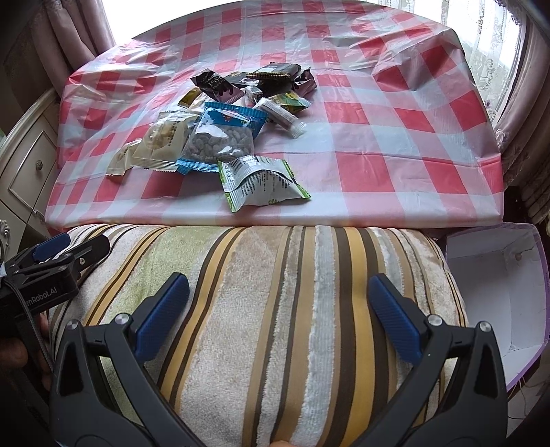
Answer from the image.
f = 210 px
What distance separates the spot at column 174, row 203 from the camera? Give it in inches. 7.8 inches.
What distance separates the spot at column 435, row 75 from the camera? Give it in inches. 9.1 inches.
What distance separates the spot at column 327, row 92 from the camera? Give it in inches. 11.4 inches.
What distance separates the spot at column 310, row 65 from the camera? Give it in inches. 13.7 inches.
